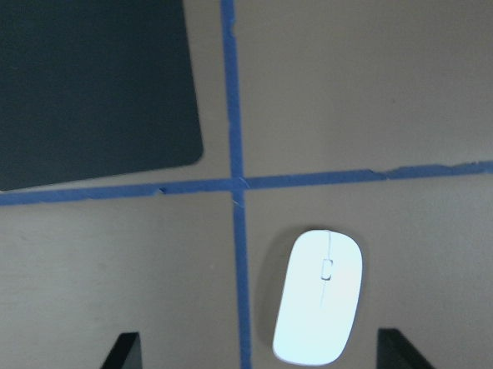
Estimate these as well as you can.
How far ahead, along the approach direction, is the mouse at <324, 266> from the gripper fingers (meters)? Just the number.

0.140

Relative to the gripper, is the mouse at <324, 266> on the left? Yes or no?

no

